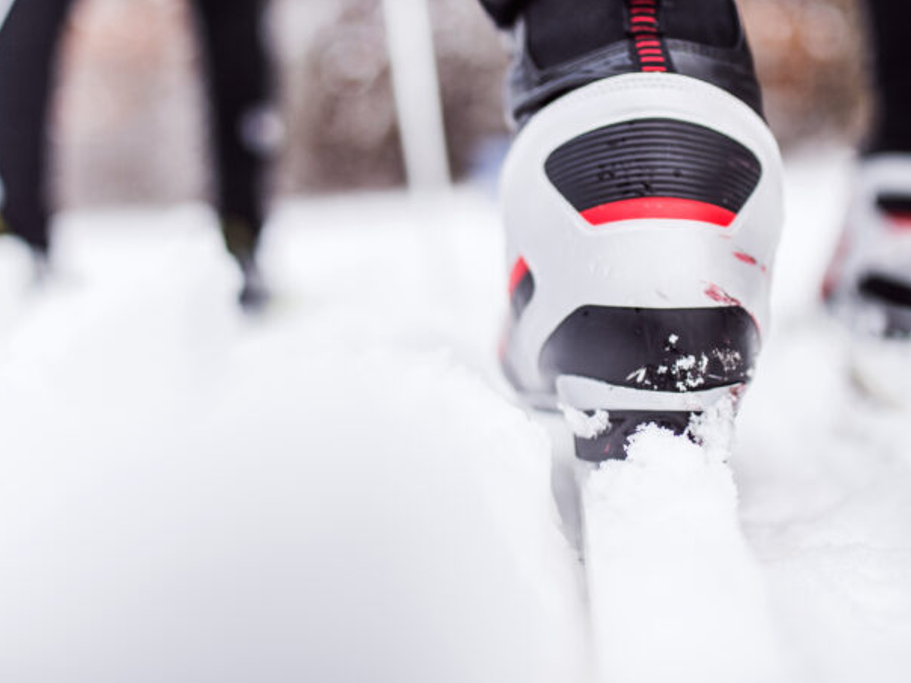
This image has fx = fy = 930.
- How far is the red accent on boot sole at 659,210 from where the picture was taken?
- Approximately 30.5 centimeters
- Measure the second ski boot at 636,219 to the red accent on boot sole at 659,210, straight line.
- Approximately 0.8 centimeters
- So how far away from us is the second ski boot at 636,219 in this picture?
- Approximately 30.6 centimeters
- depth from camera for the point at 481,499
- Approximately 28.2 centimeters
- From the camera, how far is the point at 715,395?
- Approximately 30.2 centimeters
